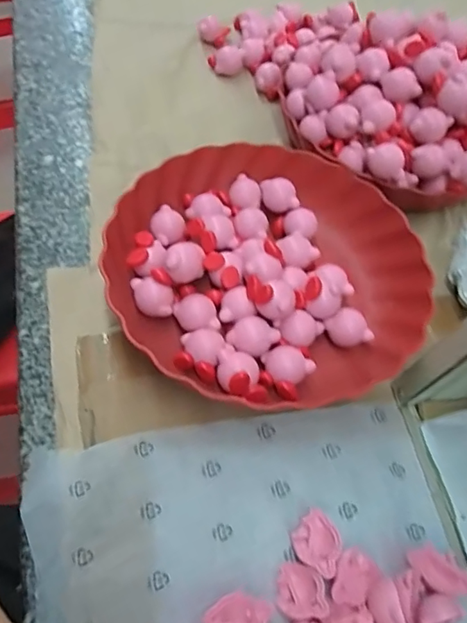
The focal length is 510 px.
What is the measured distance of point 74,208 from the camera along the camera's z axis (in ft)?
1.44

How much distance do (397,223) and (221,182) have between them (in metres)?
0.15

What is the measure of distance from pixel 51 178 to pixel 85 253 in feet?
0.30

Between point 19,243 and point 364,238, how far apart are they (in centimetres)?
29.3

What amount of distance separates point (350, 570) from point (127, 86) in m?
0.49

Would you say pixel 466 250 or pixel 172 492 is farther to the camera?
pixel 466 250

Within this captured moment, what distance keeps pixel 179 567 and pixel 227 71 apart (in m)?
0.50

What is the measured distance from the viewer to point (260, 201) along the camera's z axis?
44.7 cm

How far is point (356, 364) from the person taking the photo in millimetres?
394

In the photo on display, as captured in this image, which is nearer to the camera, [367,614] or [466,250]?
[367,614]

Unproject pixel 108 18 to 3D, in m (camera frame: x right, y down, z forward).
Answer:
(-0.152, -0.355, 0.601)

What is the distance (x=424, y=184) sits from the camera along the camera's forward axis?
0.46 meters

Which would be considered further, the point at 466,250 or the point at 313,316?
the point at 466,250

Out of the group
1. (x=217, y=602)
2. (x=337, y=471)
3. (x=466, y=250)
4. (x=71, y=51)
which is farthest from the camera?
(x=71, y=51)

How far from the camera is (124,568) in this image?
0.30 metres

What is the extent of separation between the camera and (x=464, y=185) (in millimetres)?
449

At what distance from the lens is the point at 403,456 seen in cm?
35.8

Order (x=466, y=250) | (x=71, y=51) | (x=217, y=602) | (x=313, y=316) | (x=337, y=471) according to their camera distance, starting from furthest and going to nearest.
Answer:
1. (x=71, y=51)
2. (x=466, y=250)
3. (x=313, y=316)
4. (x=337, y=471)
5. (x=217, y=602)

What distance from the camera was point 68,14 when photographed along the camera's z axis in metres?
0.60

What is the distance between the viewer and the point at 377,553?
324 millimetres

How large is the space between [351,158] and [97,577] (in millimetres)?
382

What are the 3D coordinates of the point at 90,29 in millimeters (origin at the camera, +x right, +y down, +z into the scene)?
(-171, -336, 590)

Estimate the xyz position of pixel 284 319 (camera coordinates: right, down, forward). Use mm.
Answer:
(37, 6, 378)
